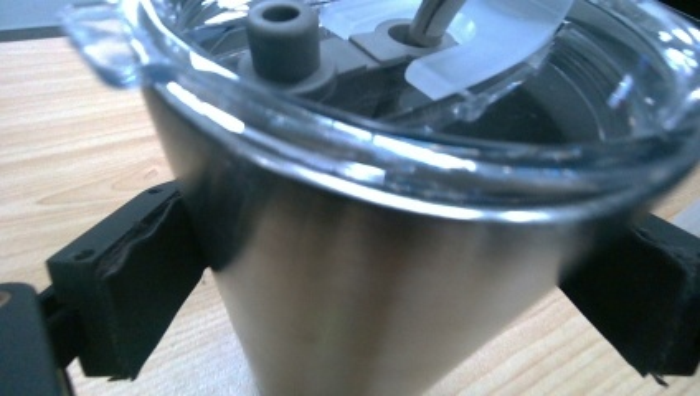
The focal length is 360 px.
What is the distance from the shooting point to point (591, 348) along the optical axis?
0.19 meters

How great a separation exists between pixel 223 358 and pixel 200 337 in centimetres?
1.6

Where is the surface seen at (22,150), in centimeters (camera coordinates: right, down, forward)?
(-21.8, -3.2, 23.7)

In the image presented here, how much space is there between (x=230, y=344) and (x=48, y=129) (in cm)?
21.1

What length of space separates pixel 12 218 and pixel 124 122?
9.3 cm

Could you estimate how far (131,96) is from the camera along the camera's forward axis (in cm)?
28.2

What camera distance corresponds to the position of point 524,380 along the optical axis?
176 millimetres

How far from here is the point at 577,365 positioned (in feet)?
0.60

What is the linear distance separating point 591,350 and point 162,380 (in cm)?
21.5

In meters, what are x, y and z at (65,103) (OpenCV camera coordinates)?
(-0.217, -0.073, 0.270)

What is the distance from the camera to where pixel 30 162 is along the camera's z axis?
231mm

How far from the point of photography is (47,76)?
0.946 ft

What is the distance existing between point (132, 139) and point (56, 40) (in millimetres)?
166

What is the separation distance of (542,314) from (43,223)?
0.29 metres

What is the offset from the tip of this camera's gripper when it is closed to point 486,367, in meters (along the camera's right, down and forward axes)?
(0.058, 0.082, 0.066)

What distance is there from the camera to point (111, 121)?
0.861 feet

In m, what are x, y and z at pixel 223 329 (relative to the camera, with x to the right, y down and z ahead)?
(-0.063, 0.065, 0.177)

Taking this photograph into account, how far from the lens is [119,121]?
0.26 m

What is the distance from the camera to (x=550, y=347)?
18.8 centimetres

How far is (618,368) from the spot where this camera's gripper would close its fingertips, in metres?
0.17
